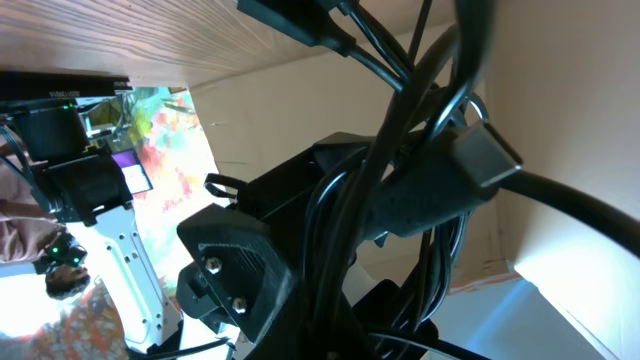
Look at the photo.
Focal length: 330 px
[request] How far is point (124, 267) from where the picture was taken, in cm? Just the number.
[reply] 39.8
